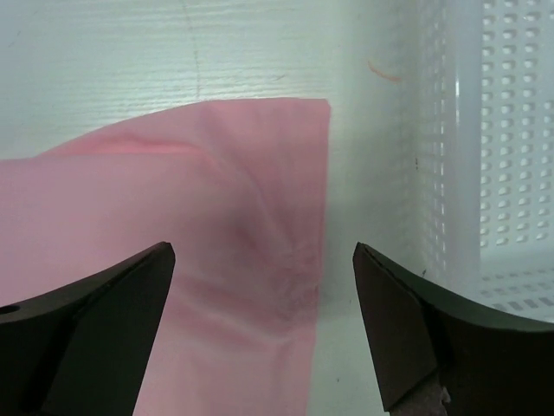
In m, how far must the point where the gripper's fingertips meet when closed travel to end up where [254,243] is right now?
0.09

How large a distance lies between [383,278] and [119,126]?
18.5 centimetres

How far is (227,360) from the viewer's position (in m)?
0.25

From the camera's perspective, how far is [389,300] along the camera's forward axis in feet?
0.34

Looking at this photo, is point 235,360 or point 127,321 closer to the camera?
point 127,321

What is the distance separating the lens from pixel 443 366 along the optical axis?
7.1 centimetres

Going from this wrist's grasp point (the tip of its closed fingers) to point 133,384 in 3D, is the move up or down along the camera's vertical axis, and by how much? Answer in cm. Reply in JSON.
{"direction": "down", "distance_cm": 3.9}

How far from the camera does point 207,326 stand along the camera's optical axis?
24.4cm

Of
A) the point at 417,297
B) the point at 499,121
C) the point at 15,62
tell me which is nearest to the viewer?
the point at 417,297

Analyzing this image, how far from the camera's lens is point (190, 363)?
0.812ft

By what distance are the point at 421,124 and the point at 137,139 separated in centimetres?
19.0

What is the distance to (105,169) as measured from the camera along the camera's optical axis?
21.7cm

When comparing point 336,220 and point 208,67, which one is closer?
point 208,67

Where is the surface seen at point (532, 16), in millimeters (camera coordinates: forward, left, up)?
(225, -171, 131)

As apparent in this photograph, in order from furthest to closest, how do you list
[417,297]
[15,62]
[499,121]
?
[499,121] → [15,62] → [417,297]

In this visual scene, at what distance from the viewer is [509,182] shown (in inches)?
9.60

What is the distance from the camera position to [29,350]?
6.3 centimetres

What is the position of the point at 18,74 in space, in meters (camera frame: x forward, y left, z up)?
(0.202, 0.156, 0.084)

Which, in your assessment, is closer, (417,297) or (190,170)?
(417,297)

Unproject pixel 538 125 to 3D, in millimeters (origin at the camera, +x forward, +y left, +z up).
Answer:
(240, -187, 63)

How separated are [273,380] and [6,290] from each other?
0.645 ft

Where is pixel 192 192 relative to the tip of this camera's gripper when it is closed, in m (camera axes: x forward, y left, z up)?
(0.076, 0.050, 0.030)

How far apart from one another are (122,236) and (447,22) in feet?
0.84

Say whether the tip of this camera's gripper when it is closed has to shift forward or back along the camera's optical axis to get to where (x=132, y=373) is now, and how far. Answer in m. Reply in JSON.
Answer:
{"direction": "back", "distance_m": 0.041}

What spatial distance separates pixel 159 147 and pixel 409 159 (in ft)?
0.55

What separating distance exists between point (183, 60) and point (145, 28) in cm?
2.8

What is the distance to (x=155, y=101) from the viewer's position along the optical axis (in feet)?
0.70
